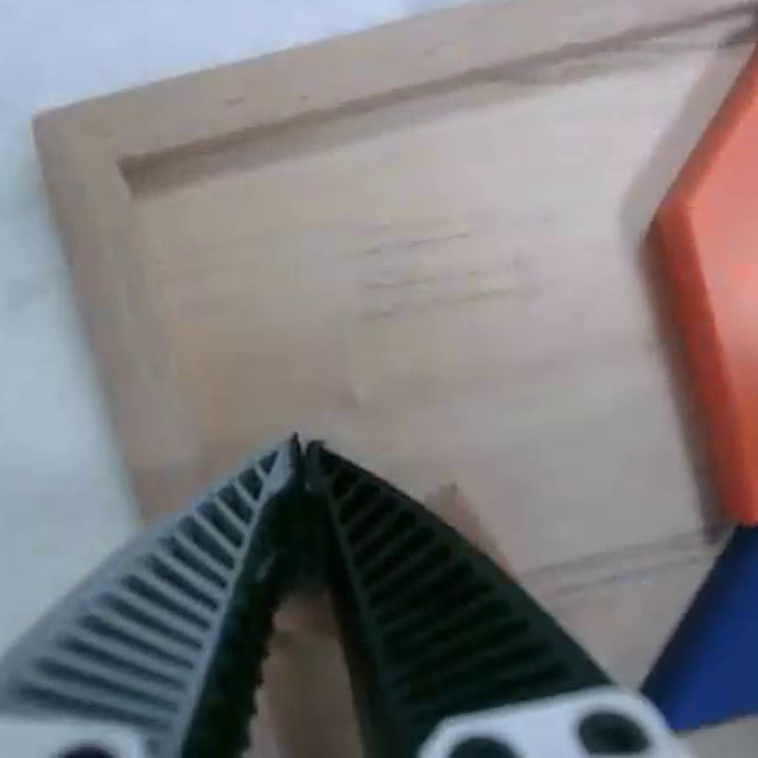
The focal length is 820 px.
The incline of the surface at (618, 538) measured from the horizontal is 1°.
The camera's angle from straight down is 5°.
